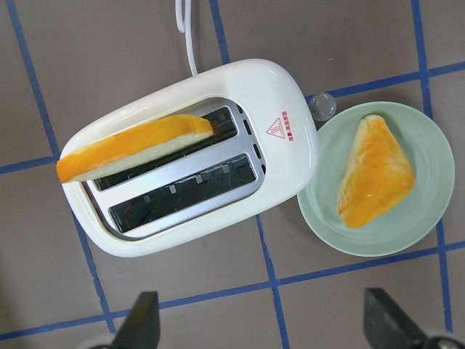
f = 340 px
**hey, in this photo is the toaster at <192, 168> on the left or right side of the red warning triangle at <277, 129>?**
left

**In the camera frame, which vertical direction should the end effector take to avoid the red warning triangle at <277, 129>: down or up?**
down

